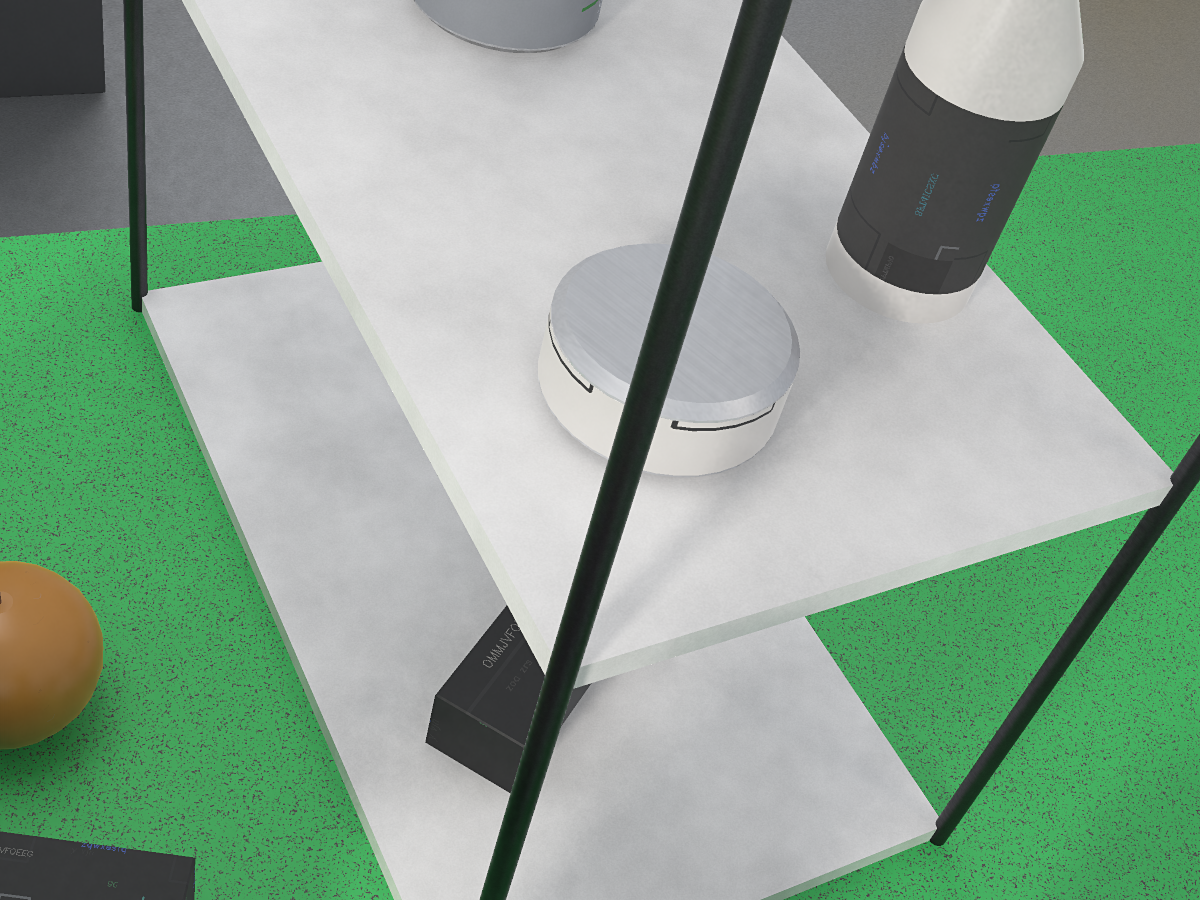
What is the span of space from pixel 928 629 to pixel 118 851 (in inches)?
17.12

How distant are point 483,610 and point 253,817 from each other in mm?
152

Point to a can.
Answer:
(710, 375)

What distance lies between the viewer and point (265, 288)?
90.4 centimetres

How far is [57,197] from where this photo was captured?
2133mm

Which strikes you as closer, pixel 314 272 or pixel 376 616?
pixel 376 616

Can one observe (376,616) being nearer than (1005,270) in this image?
Yes

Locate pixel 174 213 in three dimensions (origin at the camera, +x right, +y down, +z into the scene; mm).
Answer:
(-582, -323, 2157)

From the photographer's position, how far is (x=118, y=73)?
2.34 meters

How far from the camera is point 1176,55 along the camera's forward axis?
3.02 metres

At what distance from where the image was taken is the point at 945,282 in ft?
1.93

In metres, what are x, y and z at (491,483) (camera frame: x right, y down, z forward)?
(-0.035, 0.011, 0.504)

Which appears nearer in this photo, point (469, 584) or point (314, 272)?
point (469, 584)

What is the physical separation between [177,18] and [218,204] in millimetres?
456

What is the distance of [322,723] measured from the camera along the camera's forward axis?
2.372ft

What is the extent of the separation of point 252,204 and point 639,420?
192.0 cm

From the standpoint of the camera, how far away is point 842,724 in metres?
0.77

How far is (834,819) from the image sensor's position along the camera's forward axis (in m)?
0.73
